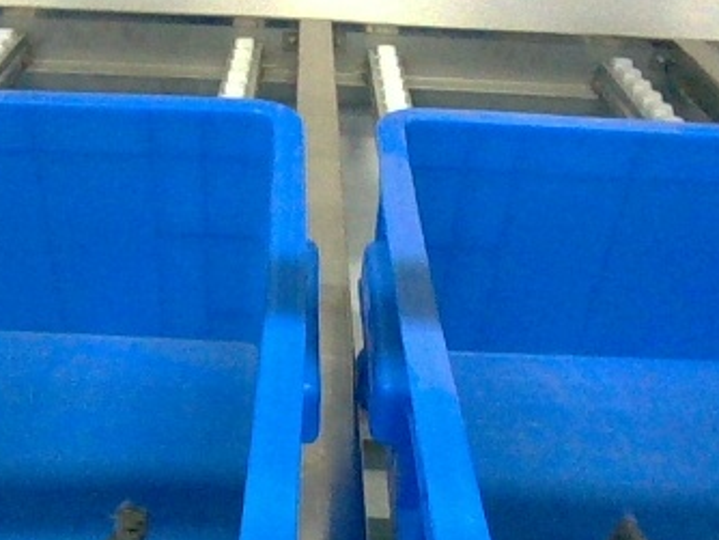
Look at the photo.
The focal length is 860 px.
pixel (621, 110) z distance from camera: 105 cm.
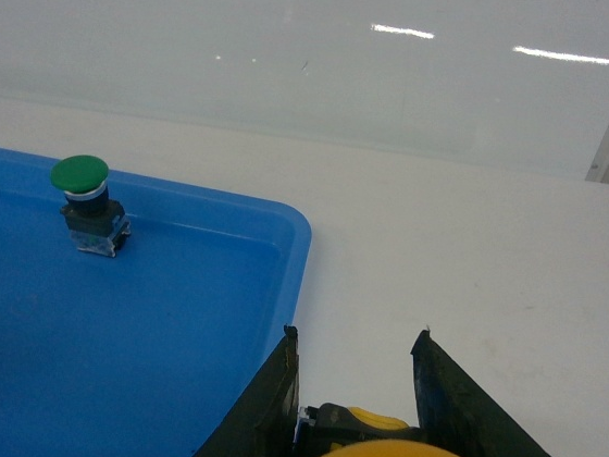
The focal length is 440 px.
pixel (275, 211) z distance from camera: 36 cm.
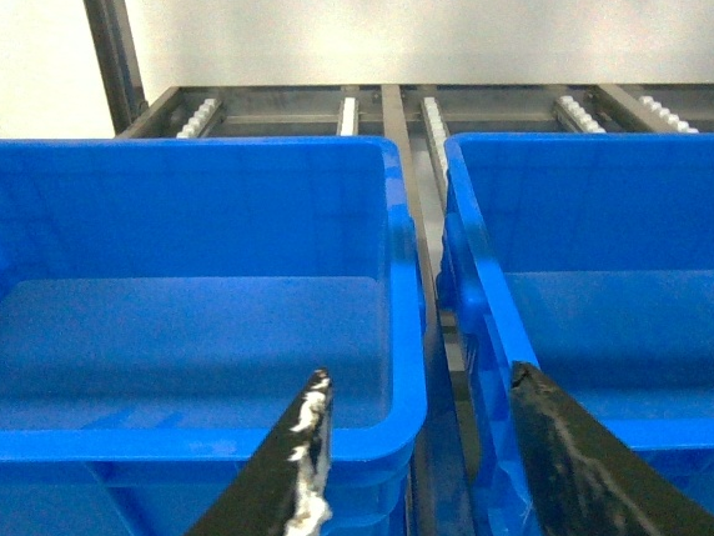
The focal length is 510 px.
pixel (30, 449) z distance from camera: 20 cm.
